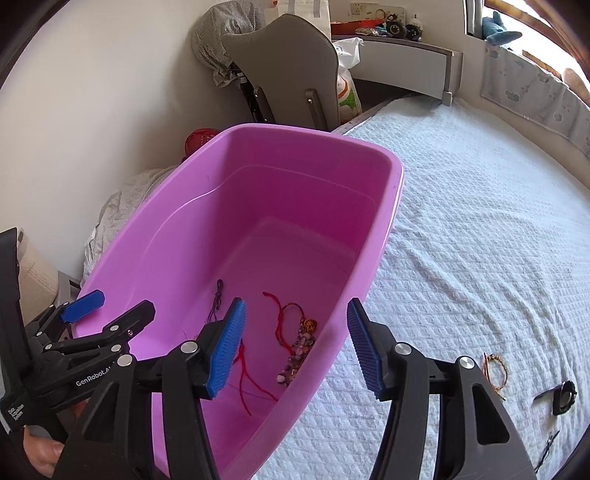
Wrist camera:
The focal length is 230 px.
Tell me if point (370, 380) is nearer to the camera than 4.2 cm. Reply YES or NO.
NO

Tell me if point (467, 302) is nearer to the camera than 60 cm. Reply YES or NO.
YES

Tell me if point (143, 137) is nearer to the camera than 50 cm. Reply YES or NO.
NO

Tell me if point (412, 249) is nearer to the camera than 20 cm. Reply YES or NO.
NO

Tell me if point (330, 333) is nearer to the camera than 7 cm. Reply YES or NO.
NO

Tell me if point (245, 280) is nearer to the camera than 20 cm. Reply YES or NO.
NO

